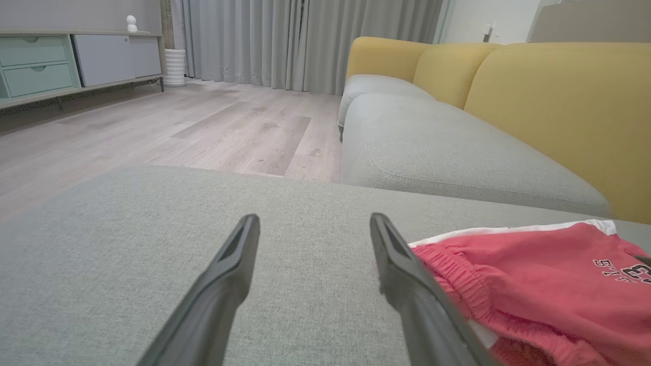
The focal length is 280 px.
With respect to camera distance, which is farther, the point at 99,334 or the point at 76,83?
the point at 76,83

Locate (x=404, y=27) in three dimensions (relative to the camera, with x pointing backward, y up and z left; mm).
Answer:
(-3346, 1810, -919)

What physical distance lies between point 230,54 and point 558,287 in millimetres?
3956

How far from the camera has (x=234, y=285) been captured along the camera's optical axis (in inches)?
2.92

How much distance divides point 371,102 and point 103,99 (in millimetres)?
2196

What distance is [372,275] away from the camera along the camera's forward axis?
0.23 m

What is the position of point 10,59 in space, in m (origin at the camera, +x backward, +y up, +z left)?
(-1.289, 0.641, 1.605)

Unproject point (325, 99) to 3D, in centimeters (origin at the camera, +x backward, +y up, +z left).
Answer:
(-332.0, 98.2, 0.6)

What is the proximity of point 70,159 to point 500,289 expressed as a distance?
5.296ft

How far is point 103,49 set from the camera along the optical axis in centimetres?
185.8

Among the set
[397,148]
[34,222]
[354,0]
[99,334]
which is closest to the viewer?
[99,334]

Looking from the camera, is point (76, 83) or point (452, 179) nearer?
point (452, 179)

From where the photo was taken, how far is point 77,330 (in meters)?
0.16

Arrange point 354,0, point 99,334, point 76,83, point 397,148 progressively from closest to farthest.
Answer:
point 99,334
point 397,148
point 76,83
point 354,0

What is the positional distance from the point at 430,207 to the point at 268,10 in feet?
12.02

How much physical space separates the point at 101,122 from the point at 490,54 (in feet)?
7.32

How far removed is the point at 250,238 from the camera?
8.9 centimetres

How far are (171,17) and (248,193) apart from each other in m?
3.35

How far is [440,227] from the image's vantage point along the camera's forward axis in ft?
1.04

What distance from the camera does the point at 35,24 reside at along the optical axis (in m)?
1.66

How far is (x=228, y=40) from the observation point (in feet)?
11.29

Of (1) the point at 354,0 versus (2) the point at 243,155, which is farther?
(1) the point at 354,0

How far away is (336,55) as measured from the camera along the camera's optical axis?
3.49m
